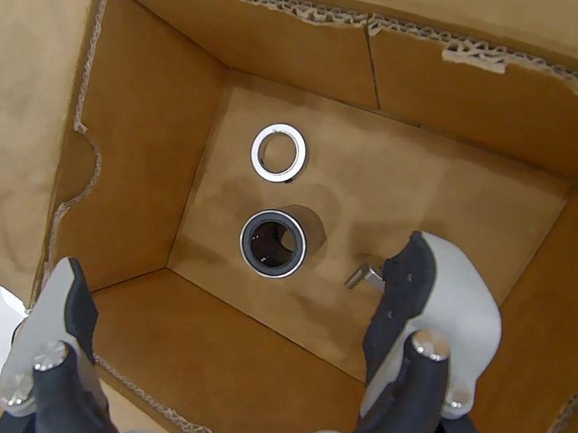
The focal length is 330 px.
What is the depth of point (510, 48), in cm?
10.0
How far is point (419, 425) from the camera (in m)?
0.061
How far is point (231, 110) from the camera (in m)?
0.308
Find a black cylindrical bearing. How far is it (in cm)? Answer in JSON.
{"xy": [273, 245], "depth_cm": 27.4}
